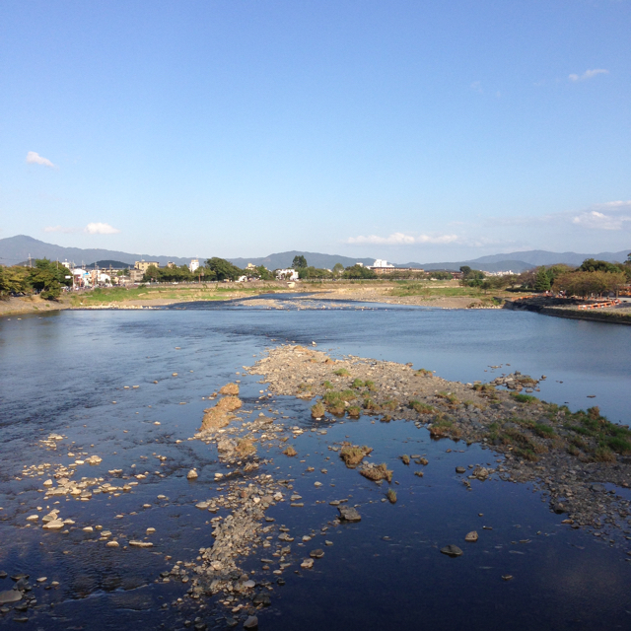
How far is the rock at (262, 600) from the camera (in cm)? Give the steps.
Opposite edges: (252, 599), (270, 599)
Real size ≈ 26.9 cm
Size in pixels = 270 - 252 = 18 px
Focal length ≈ 470 px
Distance from the camera = focal length · real size / size in pixels = 470 · 26.9 / 18 = 702.4 cm
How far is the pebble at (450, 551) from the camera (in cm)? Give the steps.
Opposite edges: (442, 547), (461, 555)
Real size ≈ 35.5 cm
Size in pixels = √((461 - 442)² + (555 - 547)²) = 21 px
Distance from the camera = focal length · real size / size in pixels = 470 · 35.5 / 21 = 794.5 cm
